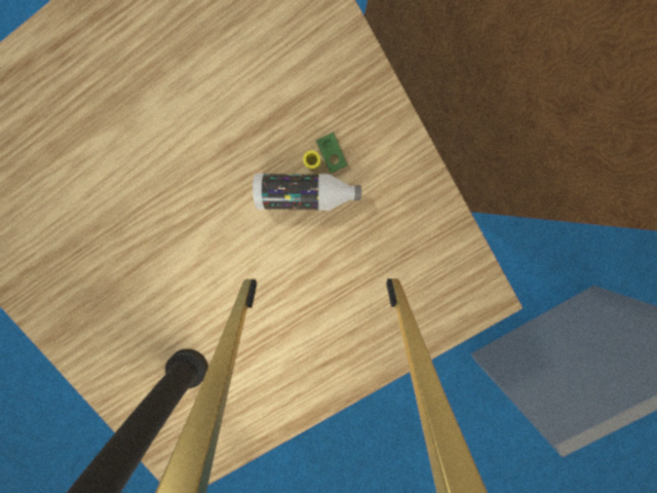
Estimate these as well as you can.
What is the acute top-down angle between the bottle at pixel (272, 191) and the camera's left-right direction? 1°
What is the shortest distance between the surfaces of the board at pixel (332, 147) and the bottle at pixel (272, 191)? 1 centimeter
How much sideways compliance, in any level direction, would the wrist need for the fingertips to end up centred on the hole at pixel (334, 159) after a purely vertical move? 12 centimeters
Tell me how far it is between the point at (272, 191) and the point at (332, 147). 15 centimeters
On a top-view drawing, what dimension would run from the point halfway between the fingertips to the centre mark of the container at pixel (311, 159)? 12 centimeters
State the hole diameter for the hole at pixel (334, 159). 2 centimeters
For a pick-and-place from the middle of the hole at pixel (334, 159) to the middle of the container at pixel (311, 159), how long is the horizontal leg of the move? 4 centimeters
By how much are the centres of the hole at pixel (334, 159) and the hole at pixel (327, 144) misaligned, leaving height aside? 3 centimeters
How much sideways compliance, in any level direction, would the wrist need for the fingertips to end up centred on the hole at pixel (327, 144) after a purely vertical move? 15 centimeters
